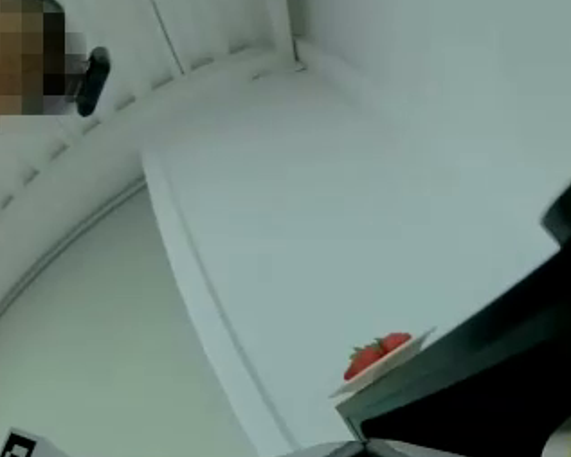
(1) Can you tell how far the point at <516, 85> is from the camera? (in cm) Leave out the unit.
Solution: 54.8
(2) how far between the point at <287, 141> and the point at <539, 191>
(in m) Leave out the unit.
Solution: 1.004
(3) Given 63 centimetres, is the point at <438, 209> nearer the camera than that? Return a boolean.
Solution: false
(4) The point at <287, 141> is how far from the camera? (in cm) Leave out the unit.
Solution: 126.7
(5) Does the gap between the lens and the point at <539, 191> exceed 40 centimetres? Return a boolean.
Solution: true
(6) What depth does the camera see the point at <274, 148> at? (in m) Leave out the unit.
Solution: 1.259
